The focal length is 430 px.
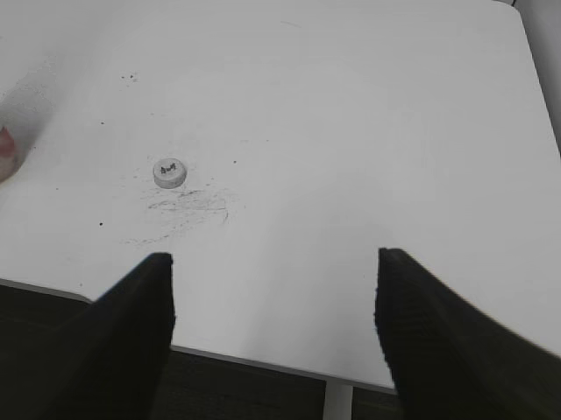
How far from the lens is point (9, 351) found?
46.97 inches

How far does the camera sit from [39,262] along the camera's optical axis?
367mm

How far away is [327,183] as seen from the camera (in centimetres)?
44.0

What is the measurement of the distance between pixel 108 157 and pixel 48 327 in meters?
1.034

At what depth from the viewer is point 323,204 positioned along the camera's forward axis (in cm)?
42.5

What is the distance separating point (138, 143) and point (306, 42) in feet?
0.862

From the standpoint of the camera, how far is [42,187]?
409 mm

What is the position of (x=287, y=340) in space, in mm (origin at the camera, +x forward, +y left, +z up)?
(347, -4, -119)

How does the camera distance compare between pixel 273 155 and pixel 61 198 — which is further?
pixel 273 155

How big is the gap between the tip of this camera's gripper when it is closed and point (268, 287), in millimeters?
257

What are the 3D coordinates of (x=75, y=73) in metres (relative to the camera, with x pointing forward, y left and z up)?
(0.501, 0.239, 0.139)

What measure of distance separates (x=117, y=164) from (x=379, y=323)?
0.374 m

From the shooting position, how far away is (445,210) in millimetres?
433

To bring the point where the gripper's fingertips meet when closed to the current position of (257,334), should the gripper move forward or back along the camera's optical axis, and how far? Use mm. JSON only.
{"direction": "forward", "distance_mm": 227}

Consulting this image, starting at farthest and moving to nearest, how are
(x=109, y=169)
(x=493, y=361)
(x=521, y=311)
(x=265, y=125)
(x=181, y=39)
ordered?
(x=181, y=39)
(x=265, y=125)
(x=109, y=169)
(x=521, y=311)
(x=493, y=361)

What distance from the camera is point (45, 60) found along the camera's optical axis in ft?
1.669

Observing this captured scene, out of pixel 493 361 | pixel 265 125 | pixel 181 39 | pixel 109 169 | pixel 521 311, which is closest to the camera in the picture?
pixel 493 361

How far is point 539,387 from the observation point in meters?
0.062

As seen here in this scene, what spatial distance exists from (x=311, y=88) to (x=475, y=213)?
0.233 metres

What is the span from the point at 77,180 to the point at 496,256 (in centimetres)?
40.5

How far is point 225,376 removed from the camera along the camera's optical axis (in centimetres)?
123.5

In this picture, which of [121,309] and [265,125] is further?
[265,125]

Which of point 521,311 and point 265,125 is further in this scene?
point 265,125

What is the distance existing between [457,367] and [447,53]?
1.917 feet

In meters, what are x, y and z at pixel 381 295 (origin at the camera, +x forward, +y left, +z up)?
(0.115, -0.026, -0.027)

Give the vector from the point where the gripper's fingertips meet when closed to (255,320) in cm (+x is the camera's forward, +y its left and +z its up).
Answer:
(23.3, 2.1, -7.9)

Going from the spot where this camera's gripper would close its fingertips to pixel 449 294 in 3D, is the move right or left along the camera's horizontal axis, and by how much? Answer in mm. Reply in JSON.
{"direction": "right", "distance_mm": 37}
